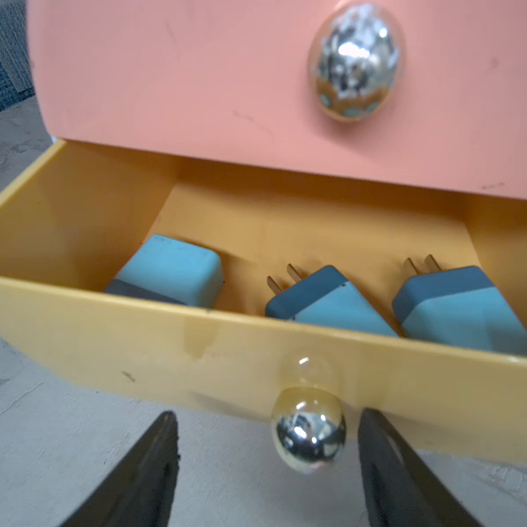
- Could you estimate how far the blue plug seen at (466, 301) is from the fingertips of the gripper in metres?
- 0.085 metres
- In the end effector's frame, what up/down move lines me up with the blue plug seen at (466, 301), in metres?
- up 0.024 metres
